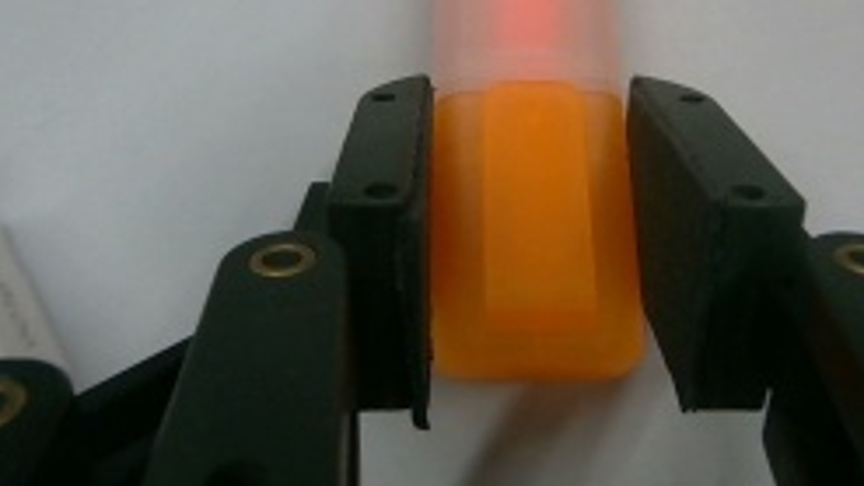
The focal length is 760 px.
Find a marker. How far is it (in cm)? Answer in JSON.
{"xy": [533, 284], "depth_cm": 8.2}
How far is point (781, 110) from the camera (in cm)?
11.8
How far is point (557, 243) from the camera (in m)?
0.08
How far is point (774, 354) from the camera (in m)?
0.08
